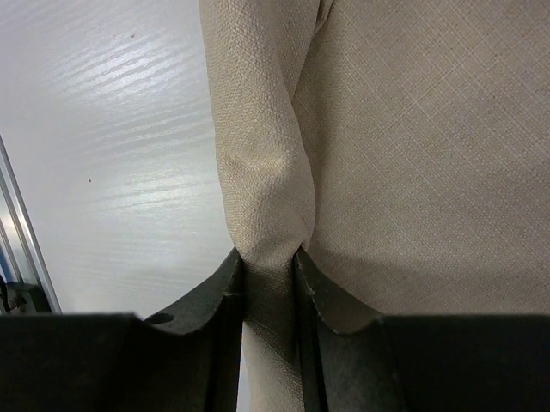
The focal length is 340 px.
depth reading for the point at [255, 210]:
12.2 centimeters.
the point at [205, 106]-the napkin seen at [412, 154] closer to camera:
The napkin seen at [412, 154].
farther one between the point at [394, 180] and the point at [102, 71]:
The point at [102, 71].
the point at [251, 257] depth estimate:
12.6 centimeters.
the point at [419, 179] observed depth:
12.3 centimeters.
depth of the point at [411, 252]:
13.2 centimeters.
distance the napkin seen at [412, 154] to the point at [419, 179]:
1.0 centimeters.
